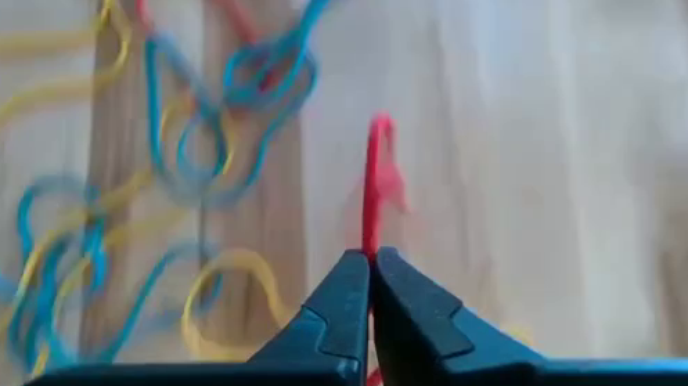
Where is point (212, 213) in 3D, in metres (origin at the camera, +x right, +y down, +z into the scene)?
(-0.055, 0.009, 0.185)

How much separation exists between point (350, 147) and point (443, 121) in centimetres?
4.8

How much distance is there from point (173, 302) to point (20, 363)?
0.188 feet

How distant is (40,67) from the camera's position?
0.590 ft

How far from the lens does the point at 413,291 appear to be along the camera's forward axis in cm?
7.9

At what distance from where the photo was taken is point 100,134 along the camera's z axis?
0.180 meters

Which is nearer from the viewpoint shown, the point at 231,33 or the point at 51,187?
the point at 51,187

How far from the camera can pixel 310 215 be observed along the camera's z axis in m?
0.194

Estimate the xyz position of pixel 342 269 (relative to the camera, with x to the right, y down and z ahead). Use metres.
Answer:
(0.000, 0.015, 0.089)

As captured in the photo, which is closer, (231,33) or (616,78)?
(231,33)

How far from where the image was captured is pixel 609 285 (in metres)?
0.219

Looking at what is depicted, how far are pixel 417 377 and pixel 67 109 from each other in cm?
17.9

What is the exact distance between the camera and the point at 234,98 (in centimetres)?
19.5

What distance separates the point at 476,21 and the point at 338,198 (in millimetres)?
119

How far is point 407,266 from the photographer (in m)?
0.092

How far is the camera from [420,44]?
22.1cm

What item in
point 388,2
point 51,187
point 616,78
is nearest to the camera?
point 51,187

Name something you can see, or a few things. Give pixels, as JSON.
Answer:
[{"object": "red rubber band", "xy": [374, 179]}]
